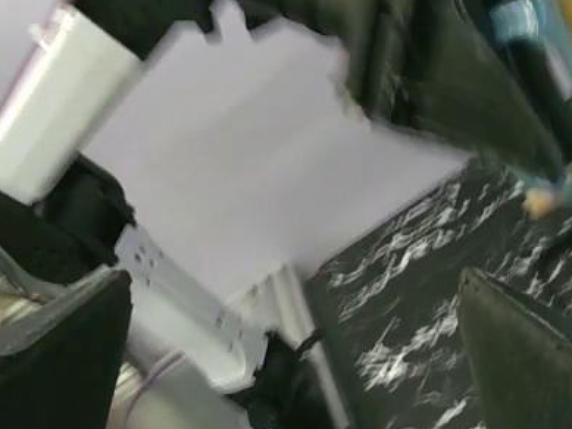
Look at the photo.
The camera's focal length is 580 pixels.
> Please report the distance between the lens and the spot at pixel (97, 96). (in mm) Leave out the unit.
387
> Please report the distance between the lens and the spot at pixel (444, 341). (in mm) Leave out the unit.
662
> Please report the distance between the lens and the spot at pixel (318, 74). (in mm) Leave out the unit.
799
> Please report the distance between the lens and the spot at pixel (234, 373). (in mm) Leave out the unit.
574
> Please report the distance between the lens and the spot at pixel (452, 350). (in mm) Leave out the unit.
647
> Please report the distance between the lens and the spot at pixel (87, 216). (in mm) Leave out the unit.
477
